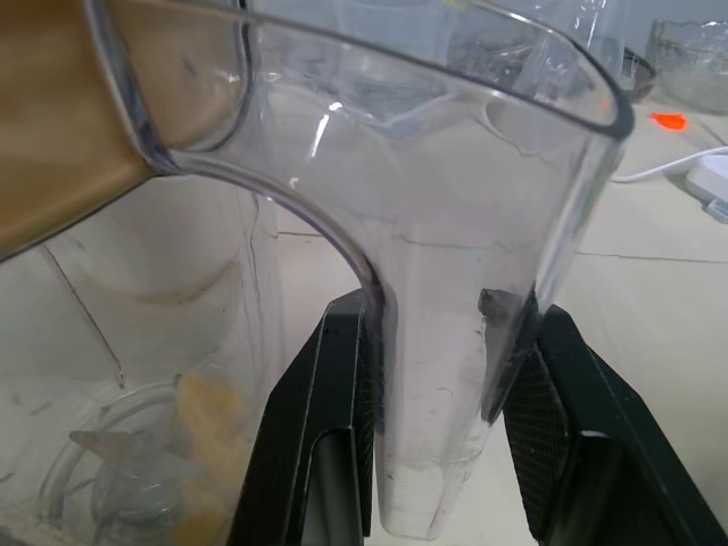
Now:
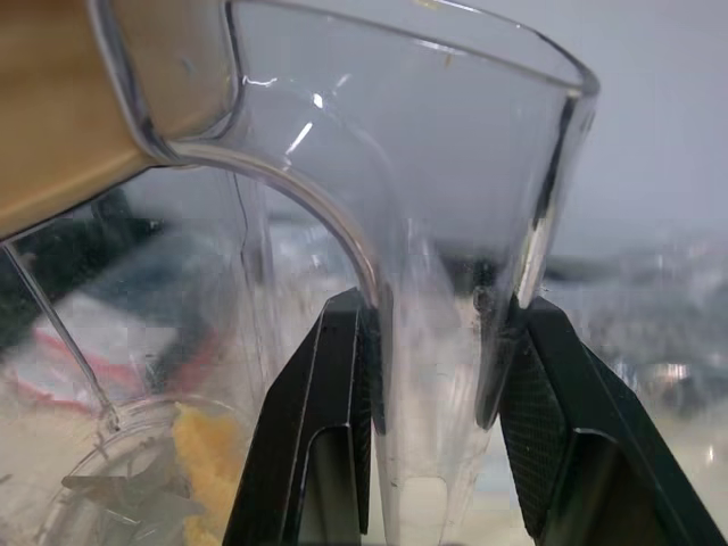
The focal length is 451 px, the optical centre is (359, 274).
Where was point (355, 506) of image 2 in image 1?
on the gripper
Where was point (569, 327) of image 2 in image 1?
on the gripper
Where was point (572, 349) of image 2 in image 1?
on the gripper
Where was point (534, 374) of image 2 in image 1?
on the gripper
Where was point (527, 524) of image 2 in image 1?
on the gripper
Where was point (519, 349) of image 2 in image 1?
on the gripper
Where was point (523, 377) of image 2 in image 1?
on the gripper
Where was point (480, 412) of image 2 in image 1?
on the gripper
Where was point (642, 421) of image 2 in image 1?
on the gripper
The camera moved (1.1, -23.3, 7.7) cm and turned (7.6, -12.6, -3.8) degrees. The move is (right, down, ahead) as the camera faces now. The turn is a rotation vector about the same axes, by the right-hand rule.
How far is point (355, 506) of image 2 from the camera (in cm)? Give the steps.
Match in image 1: it moves with the camera, so can't triangulate
Depth by eye ≈ 6.8 cm
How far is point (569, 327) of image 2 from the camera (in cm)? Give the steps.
Match in image 1: it moves with the camera, so can't triangulate
Depth by eye ≈ 7.8 cm
